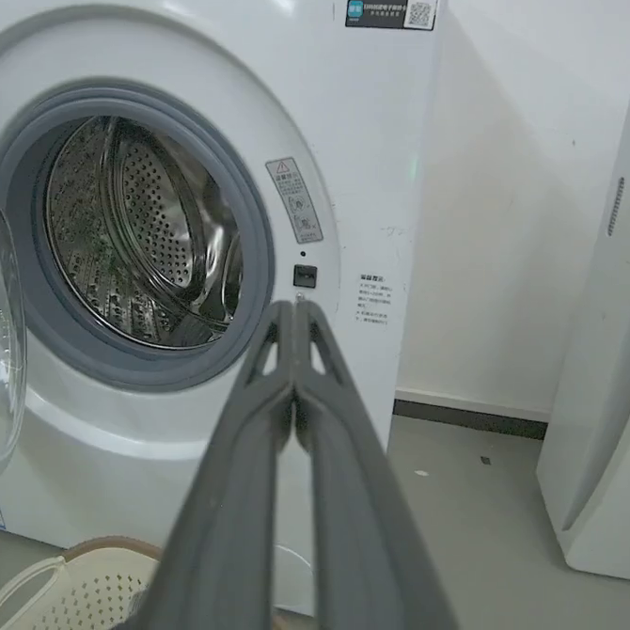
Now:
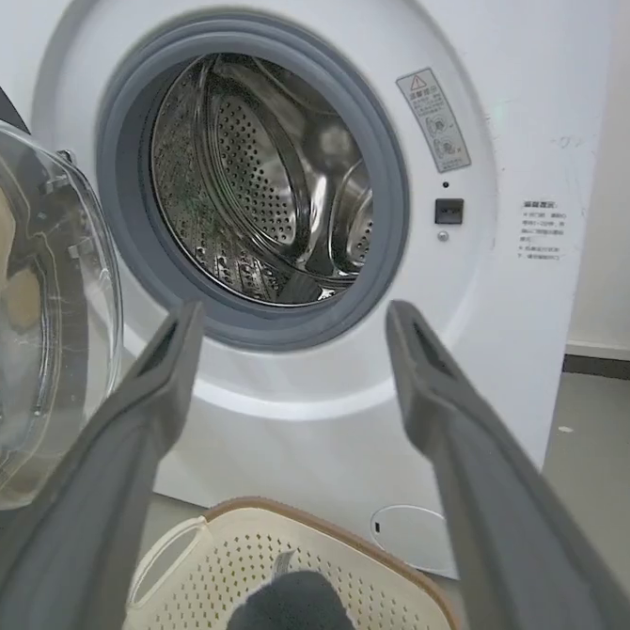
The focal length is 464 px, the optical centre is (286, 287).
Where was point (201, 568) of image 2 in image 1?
[56, 610]
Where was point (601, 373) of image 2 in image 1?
[456, 423]
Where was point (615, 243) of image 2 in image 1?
[469, 308]
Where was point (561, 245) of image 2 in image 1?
[388, 313]
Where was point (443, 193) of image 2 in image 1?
[300, 260]
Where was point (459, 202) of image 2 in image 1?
[313, 269]
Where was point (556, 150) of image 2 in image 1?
[384, 236]
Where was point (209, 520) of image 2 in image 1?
[68, 560]
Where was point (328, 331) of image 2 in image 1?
[203, 373]
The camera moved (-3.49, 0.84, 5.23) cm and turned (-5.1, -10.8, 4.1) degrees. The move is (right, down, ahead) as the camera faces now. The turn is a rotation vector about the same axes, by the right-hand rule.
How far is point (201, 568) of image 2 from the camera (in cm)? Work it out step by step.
In image 1: (56, 610)
Lens distortion: too large to triangulate
Depth by eye ≈ 52.0 cm
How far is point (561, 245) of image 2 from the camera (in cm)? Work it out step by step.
In image 1: (388, 313)
Lens distortion: small
With the camera's turn undone = (388, 313) rotated by (5.1, 10.8, -4.1) degrees = (485, 261)
Shift in x = 485 - 561 = -76 px
Pixels from centre = 485 - 286 = 199 px
Depth = (focal length × move right - pixels from centre × move ahead) / shift = (464 × (-3.49) - 199 × 5.23) / (-76) = (-1619.36 - 1040.77) / (-76) = -2660.13 / (-76) = 35.0 cm
